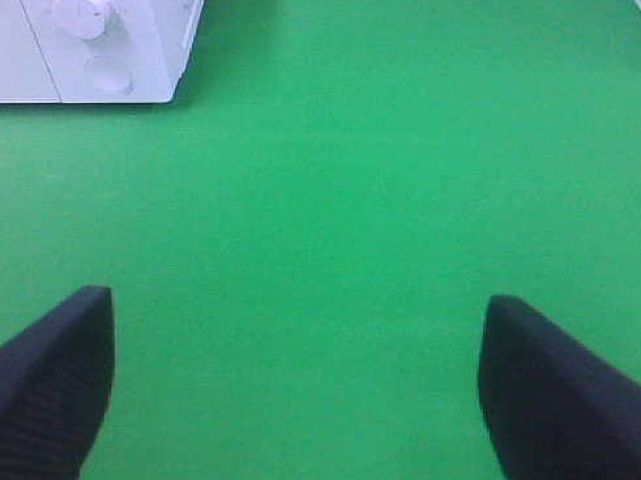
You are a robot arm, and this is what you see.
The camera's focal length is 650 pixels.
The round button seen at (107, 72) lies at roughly 20 in from the camera.
